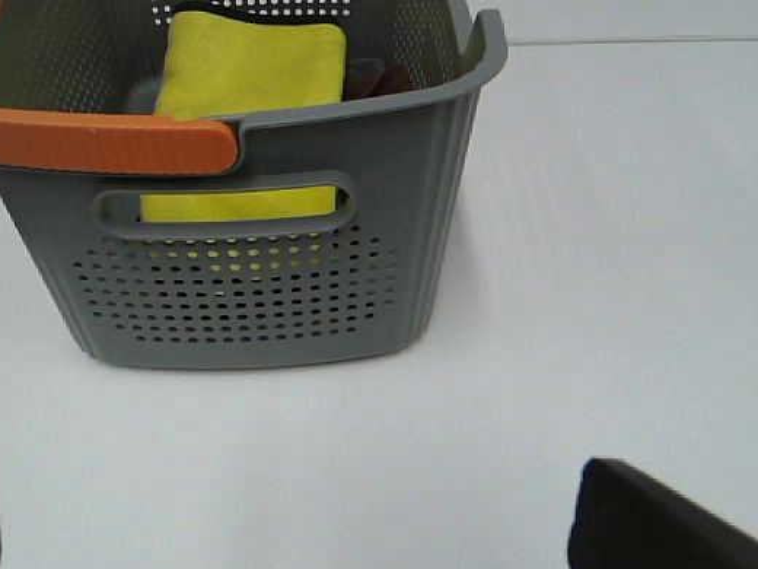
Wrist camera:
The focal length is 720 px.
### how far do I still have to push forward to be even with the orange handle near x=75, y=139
19.4 cm

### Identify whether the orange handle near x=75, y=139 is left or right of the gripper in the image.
left

